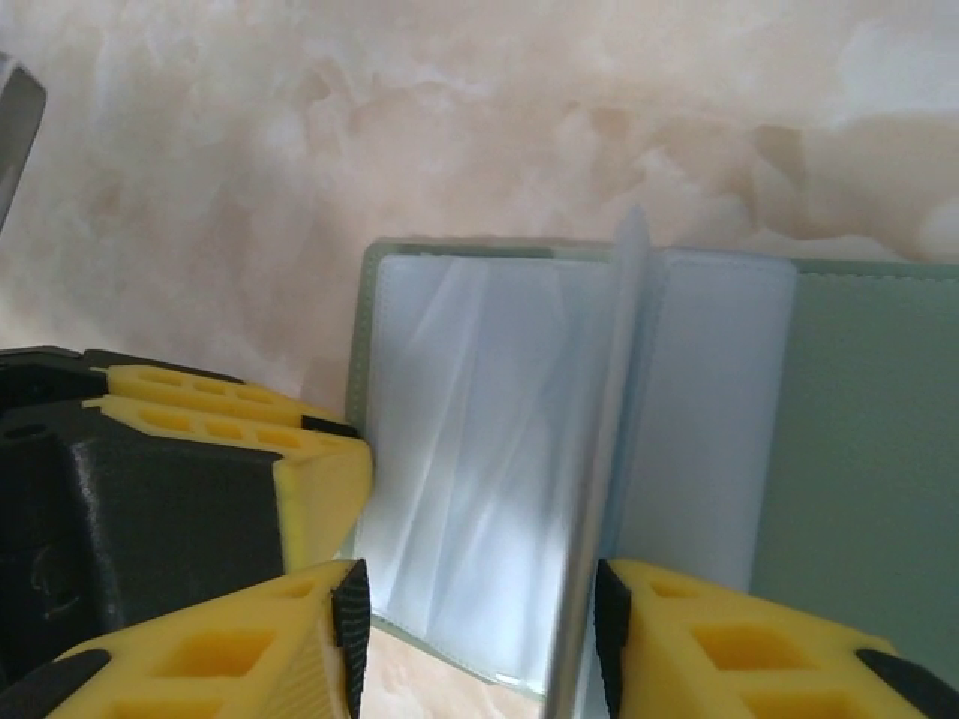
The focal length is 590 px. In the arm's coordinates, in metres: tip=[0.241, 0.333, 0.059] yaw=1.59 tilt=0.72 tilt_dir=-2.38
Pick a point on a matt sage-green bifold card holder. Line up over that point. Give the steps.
Matt sage-green bifold card holder: at (857, 545)
Where the gripper would land: (576, 536)
Offset right in the picture ≈ 0.052 m
Offset up in the picture ≈ 0.004 m
Picture right, in the arm's axes = (cos(yaw), sin(yaw)) = (cos(1.59), sin(1.59)) = (-0.019, 1.000)
Picture up, in the arm's axes = (-sin(yaw), cos(yaw)) = (-1.000, -0.019)
Move = offset right * picture right + offset up * picture up = 0.052 * (-0.019, 1.000) + 0.004 * (-1.000, -0.019) = (-0.005, 0.052) m
Goal = tip + move = (0.241, 0.333) + (-0.005, 0.052) = (0.236, 0.385) m
Length of the move = sqrt((-0.005)^2 + 0.052^2) = 0.052 m
Already lined up (within 0.02 m)? 0.052 >= 0.02, so no
